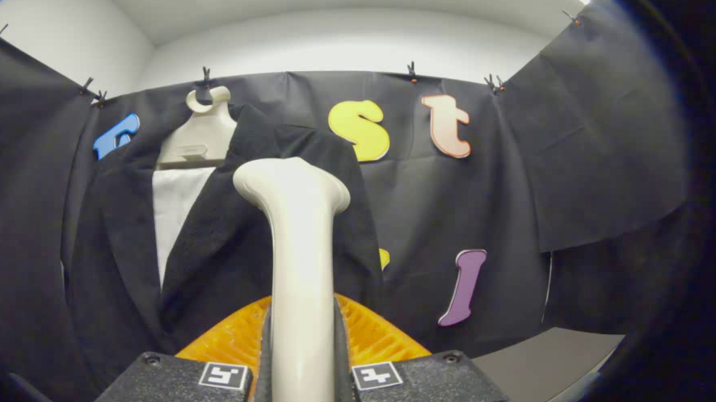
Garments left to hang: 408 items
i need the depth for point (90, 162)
56.1 cm.
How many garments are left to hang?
There are 408 items left to hang.
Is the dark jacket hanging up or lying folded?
The dark jacket is hanging up on a hanger.
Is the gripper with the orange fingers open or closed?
The gripper is closed around a white, handle-like object.
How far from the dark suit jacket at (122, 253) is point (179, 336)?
11.6 cm.
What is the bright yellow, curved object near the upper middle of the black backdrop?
A letter S
